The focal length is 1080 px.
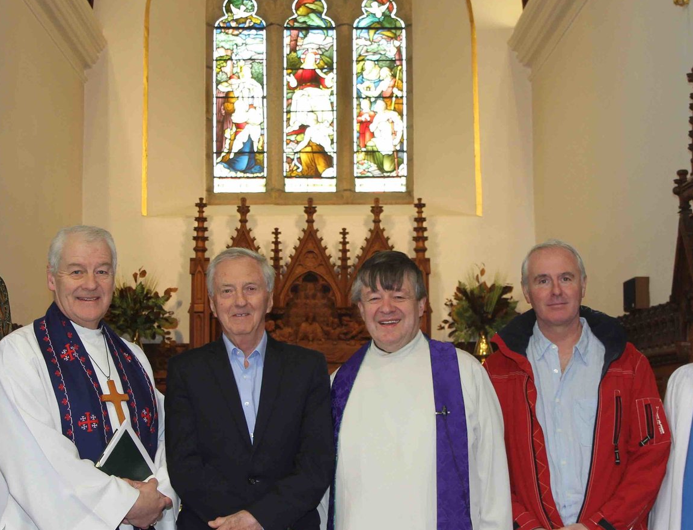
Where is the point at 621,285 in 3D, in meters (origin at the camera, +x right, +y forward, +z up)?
(1.95, 7.68, -0.14)

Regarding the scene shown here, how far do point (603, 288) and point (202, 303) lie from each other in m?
3.51

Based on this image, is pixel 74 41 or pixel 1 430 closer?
pixel 1 430

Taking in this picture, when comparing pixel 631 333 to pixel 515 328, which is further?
pixel 631 333

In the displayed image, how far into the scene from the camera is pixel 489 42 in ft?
35.6

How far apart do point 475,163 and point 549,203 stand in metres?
1.09

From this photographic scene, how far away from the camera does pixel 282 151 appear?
11.1 m

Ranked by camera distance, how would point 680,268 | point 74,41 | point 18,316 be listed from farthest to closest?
point 74,41 > point 18,316 > point 680,268

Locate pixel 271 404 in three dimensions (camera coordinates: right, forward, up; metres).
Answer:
(-0.22, 3.09, -0.40)

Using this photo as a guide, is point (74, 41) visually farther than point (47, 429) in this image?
Yes

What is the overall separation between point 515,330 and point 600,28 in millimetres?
5552

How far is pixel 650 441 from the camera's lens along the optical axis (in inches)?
122

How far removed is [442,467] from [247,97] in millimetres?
8491

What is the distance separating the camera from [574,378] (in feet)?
10.6

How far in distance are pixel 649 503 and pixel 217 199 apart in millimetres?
8171

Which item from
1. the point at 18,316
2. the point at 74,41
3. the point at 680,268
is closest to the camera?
the point at 680,268

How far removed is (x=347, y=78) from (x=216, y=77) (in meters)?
1.35

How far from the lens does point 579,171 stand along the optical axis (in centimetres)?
886

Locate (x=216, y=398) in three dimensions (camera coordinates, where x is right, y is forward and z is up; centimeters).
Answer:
(-37, 308, -39)

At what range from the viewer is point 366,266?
319 cm

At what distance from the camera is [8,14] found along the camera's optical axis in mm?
8185

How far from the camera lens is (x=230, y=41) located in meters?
11.3

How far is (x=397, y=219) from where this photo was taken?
1055 centimetres
